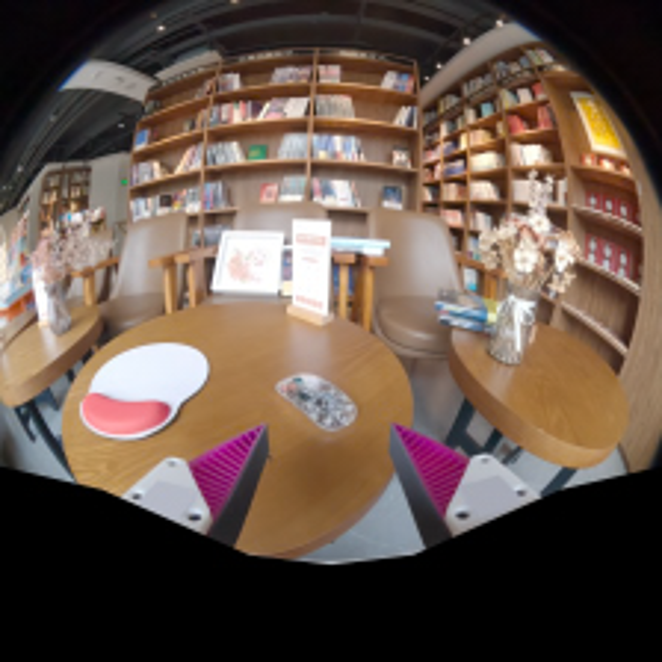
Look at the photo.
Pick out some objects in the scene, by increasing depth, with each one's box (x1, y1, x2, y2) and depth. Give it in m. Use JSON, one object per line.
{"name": "round wooden side table", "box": [62, 301, 414, 559], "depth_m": 0.218}
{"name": "glass vase", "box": [488, 284, 541, 364], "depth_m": 0.396}
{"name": "white sign stand", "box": [287, 219, 334, 325], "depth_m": 0.521}
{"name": "book", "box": [437, 313, 494, 334], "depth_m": 0.589}
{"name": "brown leather chair", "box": [98, 213, 189, 340], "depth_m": 1.074}
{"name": "white framed picture", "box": [210, 231, 284, 296], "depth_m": 1.079}
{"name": "brown leather chair", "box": [177, 201, 328, 307], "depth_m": 1.122}
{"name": "brown leather chair", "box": [366, 207, 461, 358], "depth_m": 1.160}
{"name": "book", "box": [248, 145, 269, 160], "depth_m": 1.778}
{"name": "book", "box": [278, 174, 307, 201], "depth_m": 1.797}
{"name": "book", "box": [381, 186, 405, 210], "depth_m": 1.924}
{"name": "book", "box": [260, 183, 278, 204], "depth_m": 1.984}

